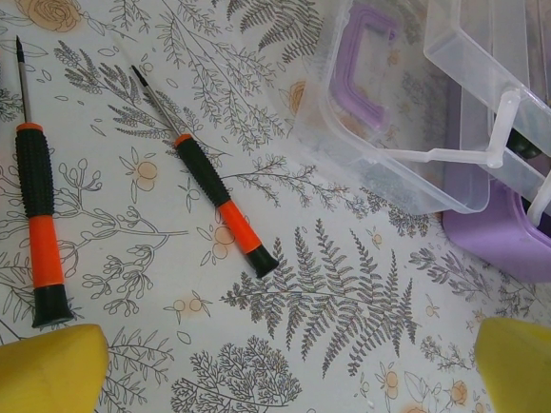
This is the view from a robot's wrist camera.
> When packing items in order from the camera's right side to its left side, would the gripper be packed after the purple handle?
yes
> Viewing the camera frame through a mirror by mistake, on which side of the gripper would the purple handle seem to be, left or right?
left
